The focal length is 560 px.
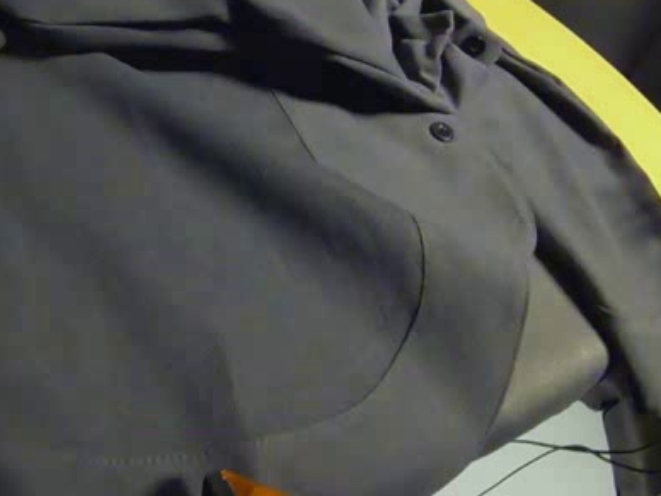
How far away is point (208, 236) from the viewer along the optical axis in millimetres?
203

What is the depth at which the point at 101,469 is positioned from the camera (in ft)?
0.440

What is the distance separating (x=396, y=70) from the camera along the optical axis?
30.2 centimetres

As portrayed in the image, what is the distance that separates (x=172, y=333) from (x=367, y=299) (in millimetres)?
78

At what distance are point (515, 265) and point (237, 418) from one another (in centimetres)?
15.2

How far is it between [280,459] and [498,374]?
0.104 metres

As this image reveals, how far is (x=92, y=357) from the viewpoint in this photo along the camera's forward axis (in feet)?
0.508

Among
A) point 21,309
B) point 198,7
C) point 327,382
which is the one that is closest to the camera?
point 21,309

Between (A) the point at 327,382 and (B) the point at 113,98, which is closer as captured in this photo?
(A) the point at 327,382

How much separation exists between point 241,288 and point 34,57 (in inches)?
6.79

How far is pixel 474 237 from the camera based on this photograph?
0.251 m

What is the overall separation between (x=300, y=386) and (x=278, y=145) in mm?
119

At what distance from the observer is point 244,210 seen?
216 millimetres

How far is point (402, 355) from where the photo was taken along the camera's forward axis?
205 millimetres

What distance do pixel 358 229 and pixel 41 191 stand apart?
0.414ft

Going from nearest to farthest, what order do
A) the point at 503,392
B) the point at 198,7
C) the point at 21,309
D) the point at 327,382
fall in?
the point at 21,309
the point at 327,382
the point at 503,392
the point at 198,7

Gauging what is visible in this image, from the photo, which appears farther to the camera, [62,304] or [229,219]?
[229,219]

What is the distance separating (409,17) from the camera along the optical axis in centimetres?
37.4

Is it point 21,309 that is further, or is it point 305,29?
point 305,29

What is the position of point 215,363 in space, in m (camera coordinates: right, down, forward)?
(-0.035, 0.042, 0.170)

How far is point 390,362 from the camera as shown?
20.2cm

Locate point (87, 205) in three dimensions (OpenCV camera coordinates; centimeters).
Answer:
(-9.0, -1.9, 18.8)

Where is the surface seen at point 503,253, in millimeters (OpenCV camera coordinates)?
(84, 2, 252)
